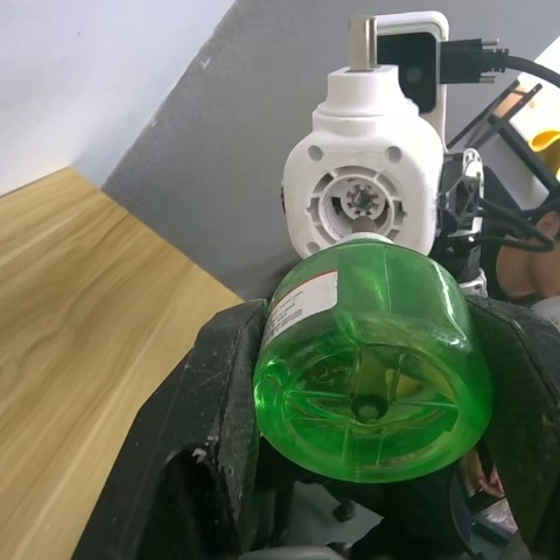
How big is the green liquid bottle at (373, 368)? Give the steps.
Physical span ≈ 4.8 cm
Endpoints: (373, 240), (373, 481)
Apparent span = 481 − 240 = 241 px
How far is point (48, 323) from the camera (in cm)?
37.4
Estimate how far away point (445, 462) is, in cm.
8.7
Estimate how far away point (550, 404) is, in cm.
6.1
